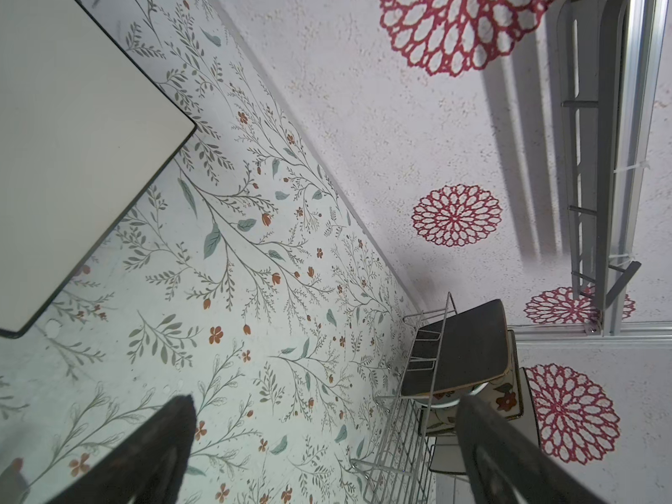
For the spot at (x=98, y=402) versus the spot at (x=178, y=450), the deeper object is the spot at (x=98, y=402).
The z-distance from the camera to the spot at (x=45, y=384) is 17.9 centimetres.
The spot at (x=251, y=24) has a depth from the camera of 40.4 centimetres.
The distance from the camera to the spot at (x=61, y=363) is 18.7 centimetres.
